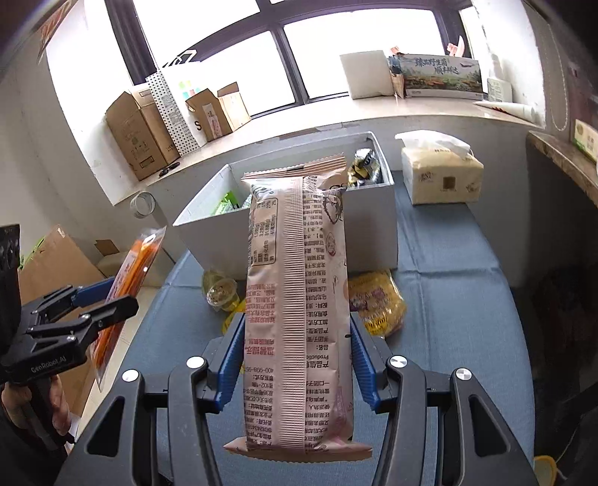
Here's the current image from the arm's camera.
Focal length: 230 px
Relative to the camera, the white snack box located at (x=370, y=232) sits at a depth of twenty-four centimetres.
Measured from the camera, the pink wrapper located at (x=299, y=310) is nine centimetres away.
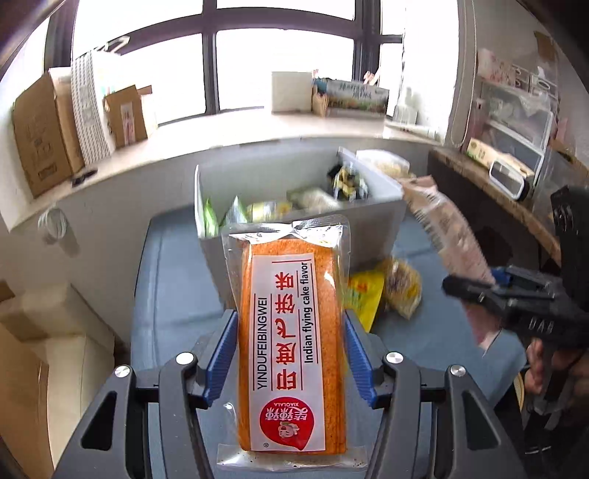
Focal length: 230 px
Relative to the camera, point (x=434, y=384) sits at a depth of six centimetres.
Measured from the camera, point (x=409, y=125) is sixty-four centimetres away.
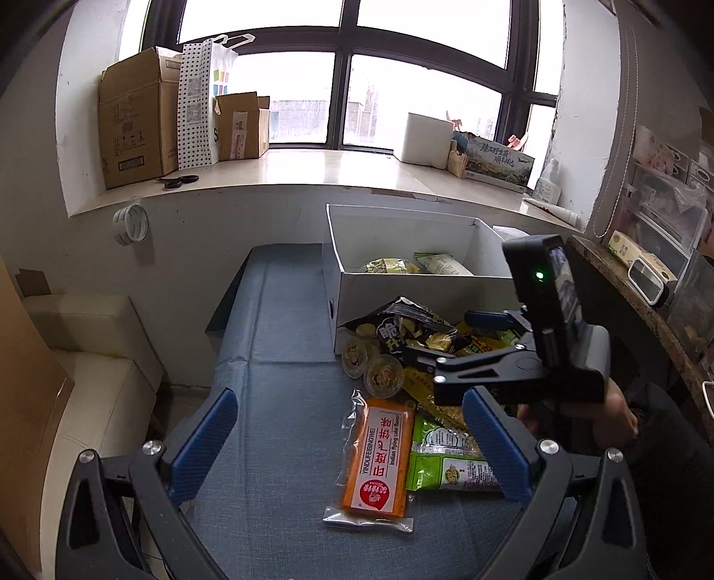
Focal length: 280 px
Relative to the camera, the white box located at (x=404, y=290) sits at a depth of twenty-nine centimetres.
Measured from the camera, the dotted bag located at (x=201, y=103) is forty-nine centimetres away.
